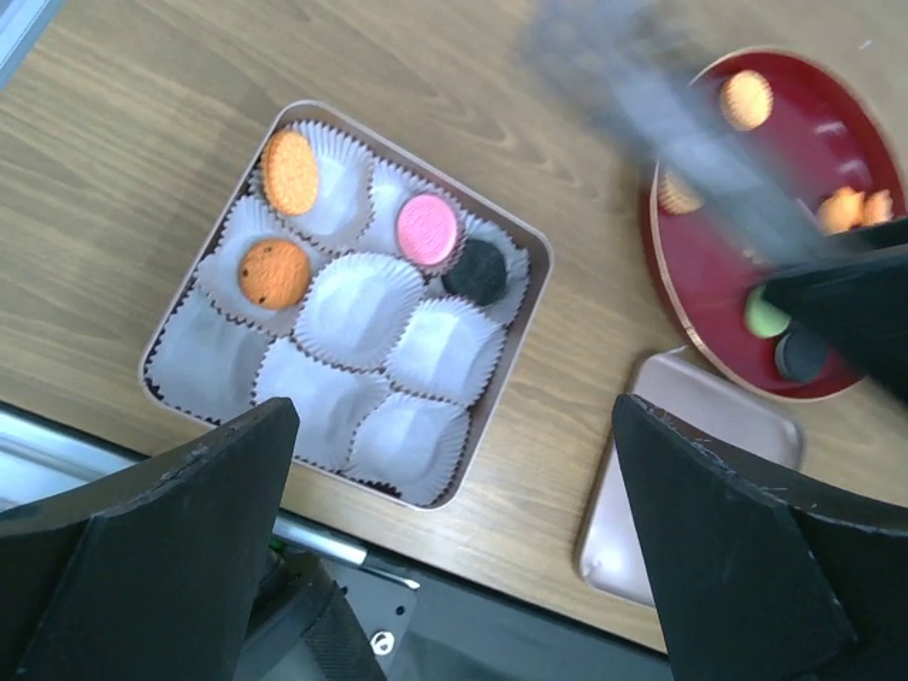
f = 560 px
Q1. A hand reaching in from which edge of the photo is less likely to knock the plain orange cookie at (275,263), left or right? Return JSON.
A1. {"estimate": "right"}

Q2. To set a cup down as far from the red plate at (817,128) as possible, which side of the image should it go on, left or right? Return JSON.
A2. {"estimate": "left"}

